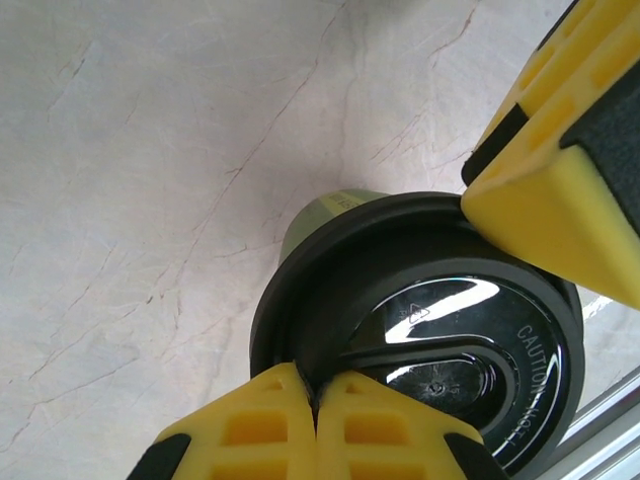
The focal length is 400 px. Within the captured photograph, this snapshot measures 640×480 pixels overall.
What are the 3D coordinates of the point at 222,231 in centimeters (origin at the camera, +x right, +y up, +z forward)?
(-4.8, 0.4, 19.6)

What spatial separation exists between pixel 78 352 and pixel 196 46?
163mm

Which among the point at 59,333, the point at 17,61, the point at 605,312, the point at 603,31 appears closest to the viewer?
the point at 603,31

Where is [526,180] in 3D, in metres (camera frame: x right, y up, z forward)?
(0.034, 0.010, 0.065)

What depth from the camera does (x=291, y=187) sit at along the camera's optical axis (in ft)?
0.639

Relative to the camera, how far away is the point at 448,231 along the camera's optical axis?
0.090 meters

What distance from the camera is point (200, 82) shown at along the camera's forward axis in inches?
6.95

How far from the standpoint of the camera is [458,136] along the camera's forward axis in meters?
0.199

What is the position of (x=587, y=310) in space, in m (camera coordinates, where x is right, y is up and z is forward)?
(0.159, -0.042, 0.237)

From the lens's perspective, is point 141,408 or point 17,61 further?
point 141,408

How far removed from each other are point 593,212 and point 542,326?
0.046m

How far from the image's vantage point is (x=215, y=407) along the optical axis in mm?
71

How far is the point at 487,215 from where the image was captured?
83mm

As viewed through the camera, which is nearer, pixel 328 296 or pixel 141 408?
pixel 328 296

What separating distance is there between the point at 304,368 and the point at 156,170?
0.138 metres

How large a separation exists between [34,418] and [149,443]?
0.061m

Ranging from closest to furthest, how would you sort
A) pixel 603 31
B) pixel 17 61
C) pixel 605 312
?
pixel 603 31, pixel 17 61, pixel 605 312

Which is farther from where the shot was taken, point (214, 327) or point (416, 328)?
point (214, 327)

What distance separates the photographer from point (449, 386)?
101mm

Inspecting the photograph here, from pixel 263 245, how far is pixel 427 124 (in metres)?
0.101

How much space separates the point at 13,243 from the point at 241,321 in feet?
0.375

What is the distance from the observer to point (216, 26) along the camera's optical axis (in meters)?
0.171

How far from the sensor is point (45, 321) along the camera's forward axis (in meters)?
0.196
